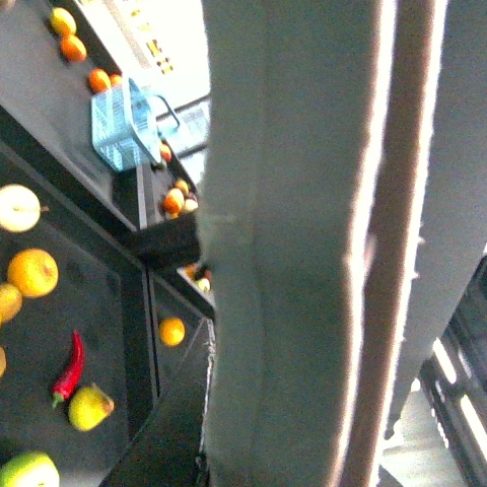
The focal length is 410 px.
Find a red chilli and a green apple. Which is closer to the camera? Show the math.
Red chilli: at (64, 386), depth ≈ 68.0 cm
Green apple: at (30, 469), depth ≈ 52.3 cm
Depths: 52.3 < 68.0
Answer: green apple
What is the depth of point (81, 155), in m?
1.124
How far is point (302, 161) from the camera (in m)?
0.052
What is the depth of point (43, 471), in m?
0.531
